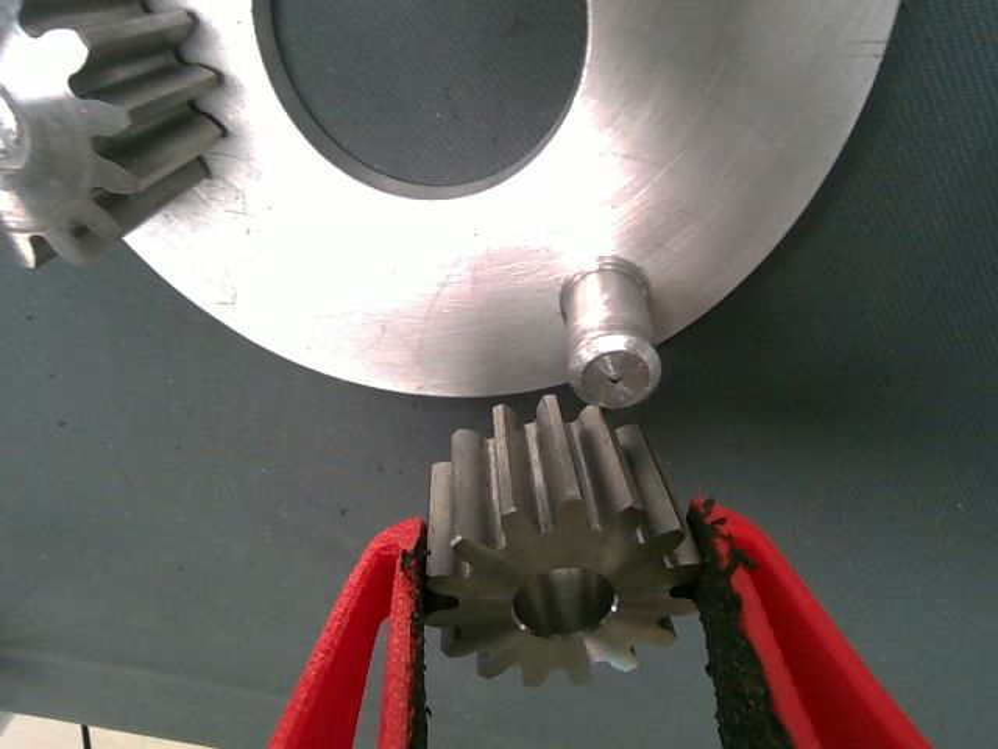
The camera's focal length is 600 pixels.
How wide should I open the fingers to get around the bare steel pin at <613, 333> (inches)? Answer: Somewhere near 0.5 inches.
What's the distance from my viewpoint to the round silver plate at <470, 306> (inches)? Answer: 4.6 inches.
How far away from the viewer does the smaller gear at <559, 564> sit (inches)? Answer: 3.3 inches.
